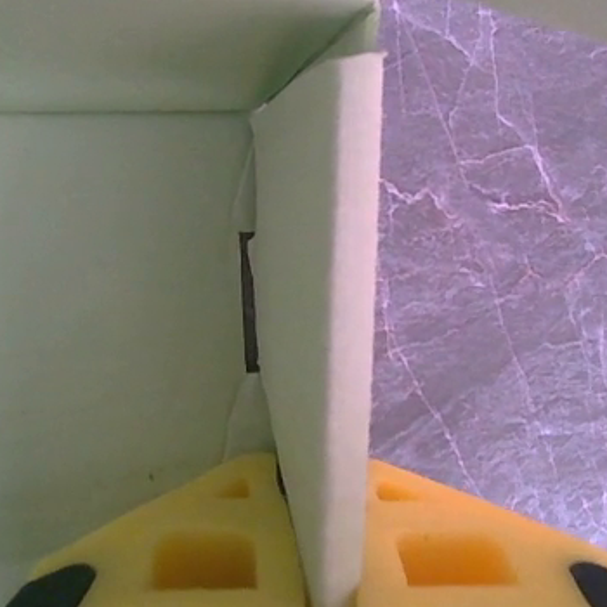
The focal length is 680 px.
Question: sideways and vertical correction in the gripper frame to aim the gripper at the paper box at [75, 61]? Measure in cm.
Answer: Move the gripper 2.9 centimeters to the left and 5.7 centimeters up.

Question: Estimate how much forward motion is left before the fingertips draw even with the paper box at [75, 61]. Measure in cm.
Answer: Estimated 0.7 centimeters.

